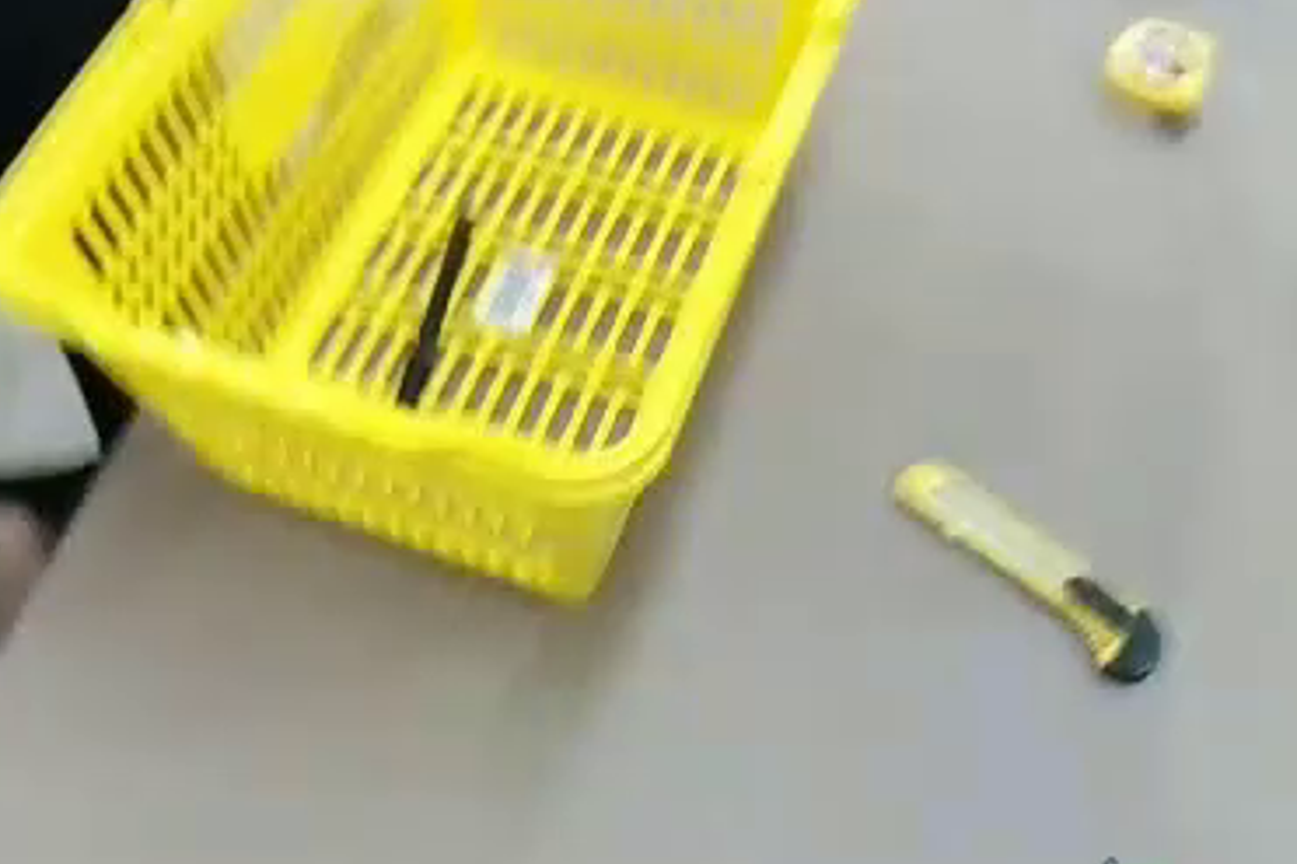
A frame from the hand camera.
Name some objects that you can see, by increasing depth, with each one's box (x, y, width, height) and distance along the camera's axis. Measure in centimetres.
1. yellow utility knife: [895, 462, 269, 220]; 54.7 cm
2. black pen: [395, 213, 77, 196]; 58.6 cm
3. yellow tape measure: [1105, 17, 112, 109]; 68.3 cm

